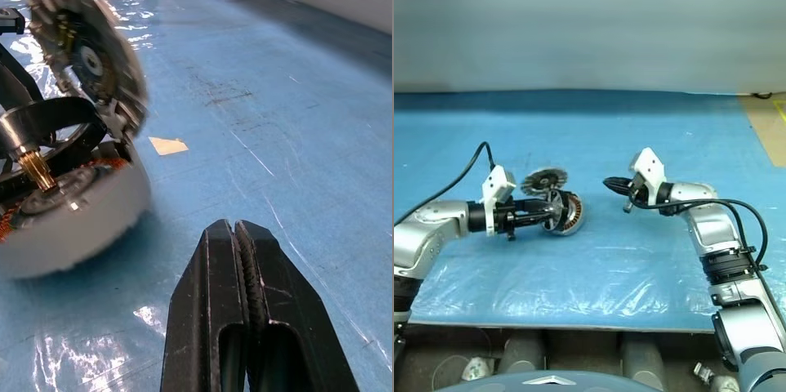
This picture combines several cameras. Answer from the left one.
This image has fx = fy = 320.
Q1. Quick sanity check: the spot at x=235, y=328 more than 2.5 cm out from the camera? Return a boolean.
A1. True

Q2. Quick sanity check: the small tan scrap at x=168, y=145 more than 50 cm out from the camera? Return a boolean.
A2. False

Q3. Quick sanity check: the spot at x=93, y=153 more than 10 cm out from the camera? Return a boolean.
A3. True

